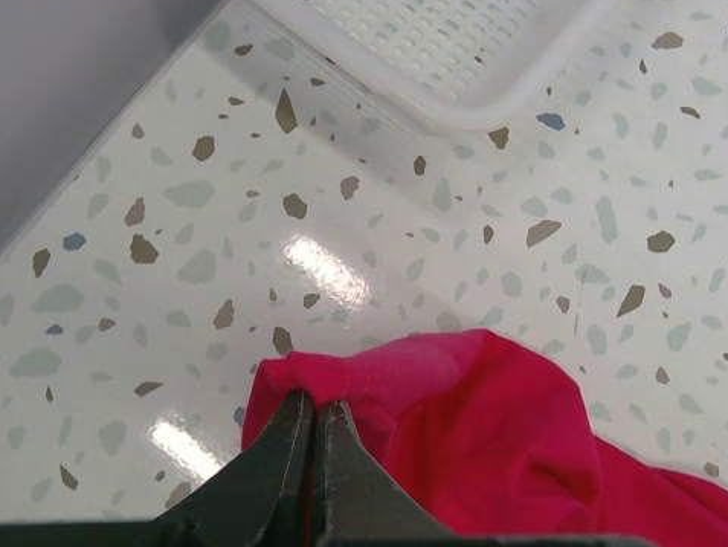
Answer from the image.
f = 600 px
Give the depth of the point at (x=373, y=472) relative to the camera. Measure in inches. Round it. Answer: approximately 4 inches
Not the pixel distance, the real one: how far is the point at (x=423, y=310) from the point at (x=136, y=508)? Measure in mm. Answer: approximately 225 millimeters
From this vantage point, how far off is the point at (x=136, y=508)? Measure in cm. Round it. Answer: approximately 37 centimeters
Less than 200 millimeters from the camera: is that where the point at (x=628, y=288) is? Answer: nope
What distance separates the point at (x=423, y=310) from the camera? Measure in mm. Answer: approximately 394 millimeters
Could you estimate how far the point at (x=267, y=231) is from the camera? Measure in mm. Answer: approximately 403 millimeters
